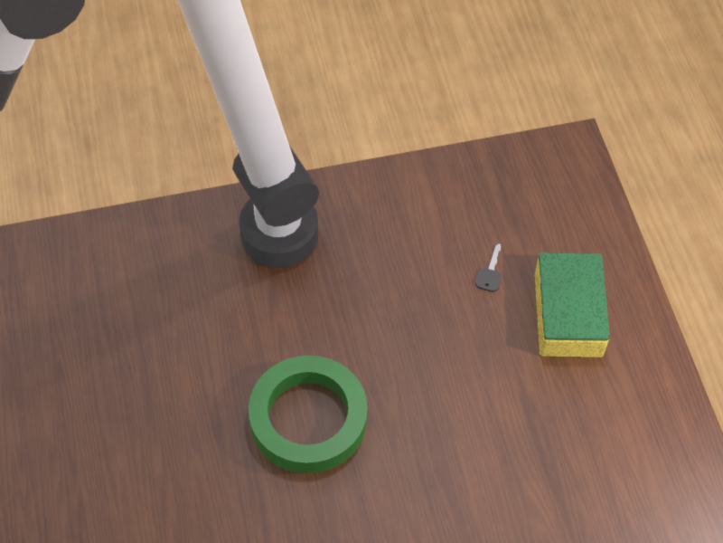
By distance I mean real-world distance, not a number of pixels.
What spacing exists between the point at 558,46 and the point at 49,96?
91.1 centimetres

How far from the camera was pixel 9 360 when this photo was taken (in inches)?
52.33

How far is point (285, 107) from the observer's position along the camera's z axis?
2.38 metres

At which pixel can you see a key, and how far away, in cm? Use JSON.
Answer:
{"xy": [490, 274], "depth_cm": 138.3}

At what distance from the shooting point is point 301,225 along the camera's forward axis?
1374 millimetres

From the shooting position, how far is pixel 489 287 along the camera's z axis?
137.5 centimetres

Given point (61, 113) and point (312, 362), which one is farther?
point (61, 113)

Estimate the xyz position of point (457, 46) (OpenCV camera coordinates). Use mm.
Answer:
(173, -405, 2452)

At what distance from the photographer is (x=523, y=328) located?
4.442 feet

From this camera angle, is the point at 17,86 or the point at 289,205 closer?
the point at 289,205

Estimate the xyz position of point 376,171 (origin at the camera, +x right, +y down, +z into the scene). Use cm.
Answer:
(1.6, -10.7, 145.4)

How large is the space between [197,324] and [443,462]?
28.1 centimetres

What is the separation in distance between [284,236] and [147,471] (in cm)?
27.1

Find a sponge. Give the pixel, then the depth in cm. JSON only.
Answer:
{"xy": [571, 305], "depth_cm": 132.3}

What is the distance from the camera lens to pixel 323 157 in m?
2.32

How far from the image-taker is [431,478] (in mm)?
1268

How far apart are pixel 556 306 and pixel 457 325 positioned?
10.1cm

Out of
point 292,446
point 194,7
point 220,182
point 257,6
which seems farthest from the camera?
point 257,6

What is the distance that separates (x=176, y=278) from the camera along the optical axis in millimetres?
1381
